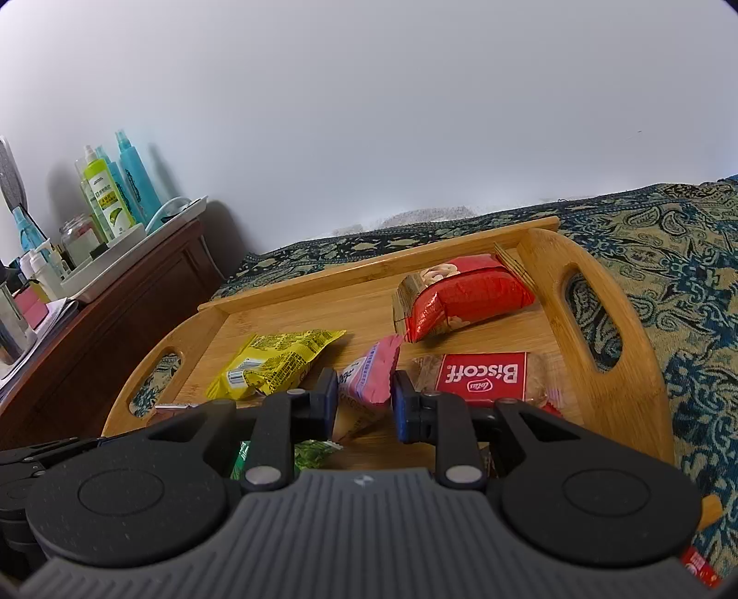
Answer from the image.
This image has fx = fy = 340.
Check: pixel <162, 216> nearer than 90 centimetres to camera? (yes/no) Yes.
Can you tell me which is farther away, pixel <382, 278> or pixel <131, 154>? Pixel <131, 154>.
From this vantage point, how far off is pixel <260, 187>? 52.0 centimetres.
